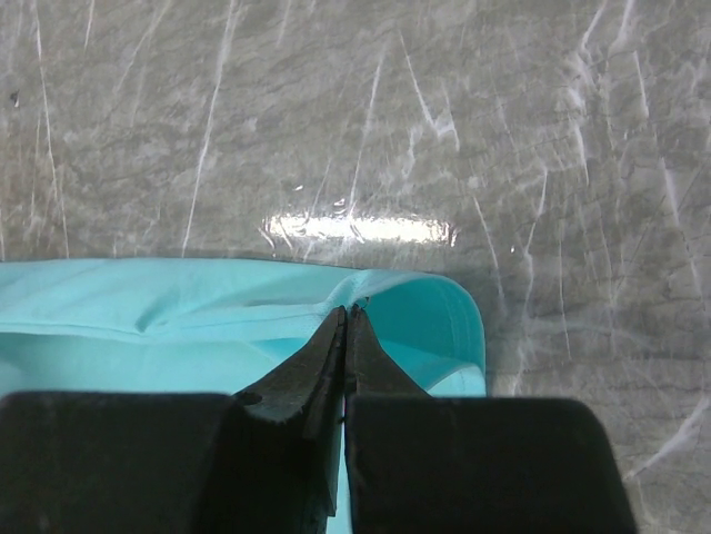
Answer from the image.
please estimate depth for the surface at (627, 214)
In millimeters, please.
Roughly 176 millimetres.
Say whether the surface at (42, 278) is located less than 200 millimetres from the camera that shot this.
No.
Compute the norm of the vector from the surface at (42, 278) to the surface at (138, 154). In millimeters, please.
Roughly 125 millimetres.
The surface at (622, 368) or the surface at (28, 359), which one's closer?
The surface at (622, 368).
